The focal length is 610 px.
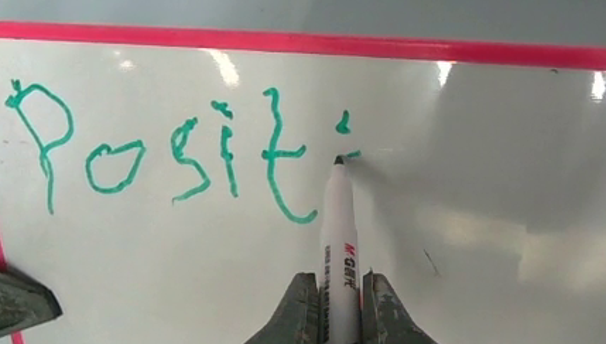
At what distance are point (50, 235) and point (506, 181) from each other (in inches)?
6.90

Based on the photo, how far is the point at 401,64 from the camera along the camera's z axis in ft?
0.59

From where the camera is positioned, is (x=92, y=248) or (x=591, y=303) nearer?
(x=591, y=303)

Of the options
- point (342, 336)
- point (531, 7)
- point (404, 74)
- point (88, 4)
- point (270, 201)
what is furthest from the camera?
point (88, 4)

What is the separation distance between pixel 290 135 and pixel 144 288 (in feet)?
0.29

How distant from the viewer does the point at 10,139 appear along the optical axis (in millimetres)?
237

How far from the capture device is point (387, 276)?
0.20 m

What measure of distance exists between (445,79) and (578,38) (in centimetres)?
33.1

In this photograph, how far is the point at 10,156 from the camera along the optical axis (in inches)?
9.42

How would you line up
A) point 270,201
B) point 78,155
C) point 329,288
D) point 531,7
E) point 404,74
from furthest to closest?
point 531,7, point 78,155, point 270,201, point 404,74, point 329,288

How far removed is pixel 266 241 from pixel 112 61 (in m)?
0.08

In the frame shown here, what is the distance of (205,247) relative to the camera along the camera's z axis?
0.728ft

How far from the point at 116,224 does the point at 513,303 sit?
0.15 meters

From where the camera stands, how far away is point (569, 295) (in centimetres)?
19.4

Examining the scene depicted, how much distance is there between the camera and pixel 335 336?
0.10 meters

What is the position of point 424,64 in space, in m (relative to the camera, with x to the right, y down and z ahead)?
(0.036, -0.031, 0.180)

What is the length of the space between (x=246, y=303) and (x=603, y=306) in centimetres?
12.5

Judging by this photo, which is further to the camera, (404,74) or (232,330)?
(232,330)

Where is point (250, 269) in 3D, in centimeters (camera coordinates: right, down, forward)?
(-1.8, 3.5, 21.8)

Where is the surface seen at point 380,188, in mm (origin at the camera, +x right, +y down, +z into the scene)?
(25, 6, 196)

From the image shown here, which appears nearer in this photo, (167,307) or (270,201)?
(270,201)

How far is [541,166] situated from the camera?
7.13 inches

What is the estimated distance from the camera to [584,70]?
0.560ft
